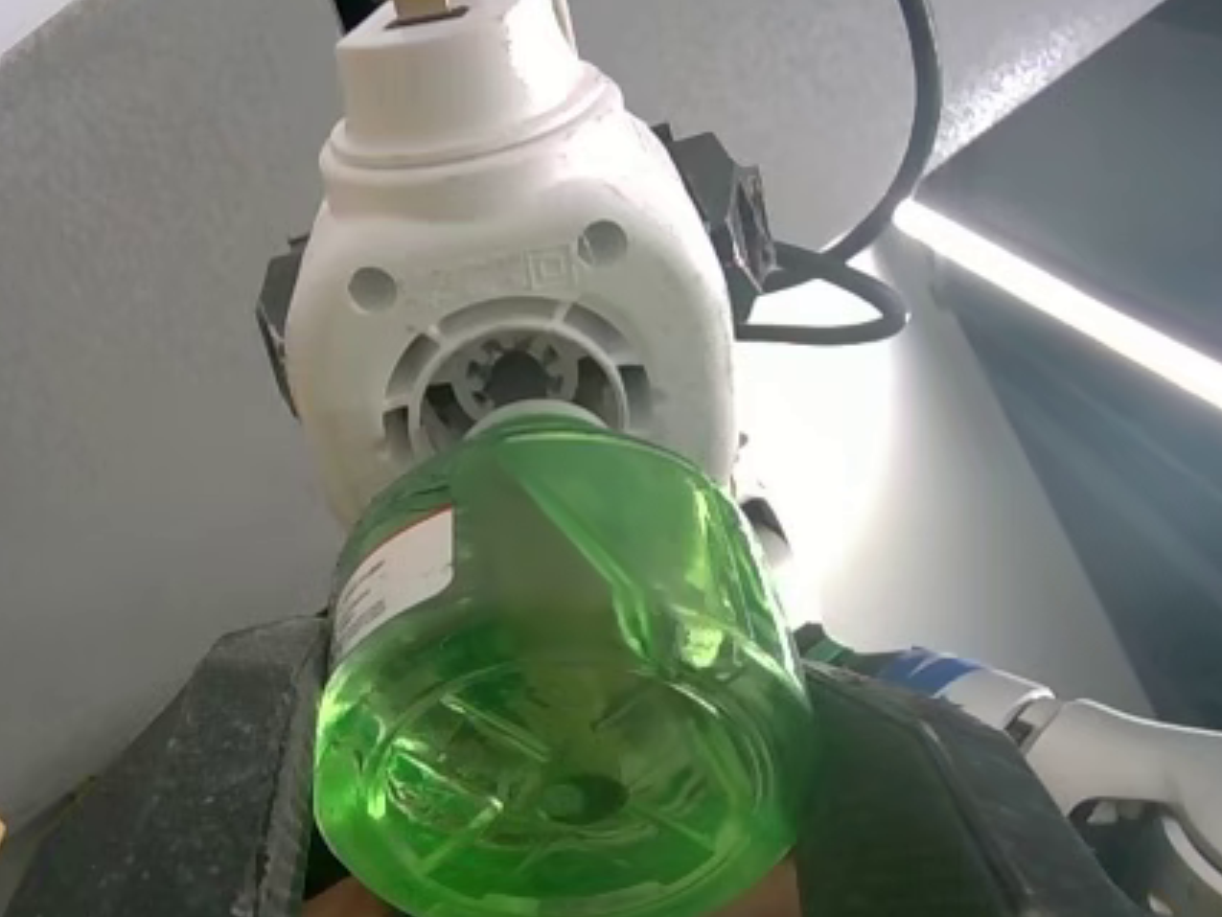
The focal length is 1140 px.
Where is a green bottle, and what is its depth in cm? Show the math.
Location: (567, 740)
Endpoints: (334, 648), (807, 709)
Size in pixels = sqrt((807 - 334)^2 + (709 - 648)^2) = 477 px
Real size ≈ 3.7 cm
Depth = focal length * real size / size in pixels = 1140 * 3.7 / 477 = 8.8 cm
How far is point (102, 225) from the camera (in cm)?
66.5
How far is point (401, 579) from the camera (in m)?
0.092
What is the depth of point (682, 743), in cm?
8.8
